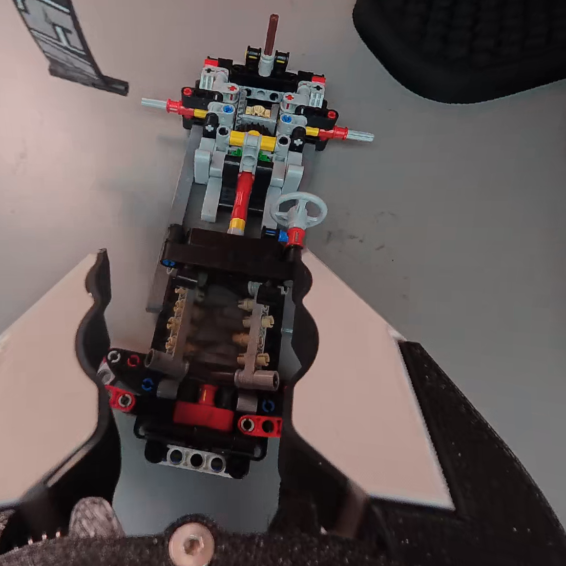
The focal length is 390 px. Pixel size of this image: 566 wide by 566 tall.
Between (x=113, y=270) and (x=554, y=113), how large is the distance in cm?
30.5

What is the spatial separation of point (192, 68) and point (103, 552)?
28.3cm

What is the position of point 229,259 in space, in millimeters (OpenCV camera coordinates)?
(-22, -9, 151)

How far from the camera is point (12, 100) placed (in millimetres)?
221

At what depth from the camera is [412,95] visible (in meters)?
0.288

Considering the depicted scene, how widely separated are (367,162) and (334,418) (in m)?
0.208

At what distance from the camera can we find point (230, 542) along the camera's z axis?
2.00 inches

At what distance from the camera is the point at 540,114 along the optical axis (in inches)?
11.88

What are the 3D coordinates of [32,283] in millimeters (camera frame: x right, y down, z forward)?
(-127, 0, 178)

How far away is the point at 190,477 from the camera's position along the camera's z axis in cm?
16.0

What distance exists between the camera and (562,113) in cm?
30.6

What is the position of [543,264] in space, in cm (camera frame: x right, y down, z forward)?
(13.8, -0.9, 24.8)

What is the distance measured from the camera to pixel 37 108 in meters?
0.223

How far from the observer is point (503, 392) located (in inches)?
8.25

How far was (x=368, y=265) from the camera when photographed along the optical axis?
225 mm

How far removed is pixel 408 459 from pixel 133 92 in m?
0.259
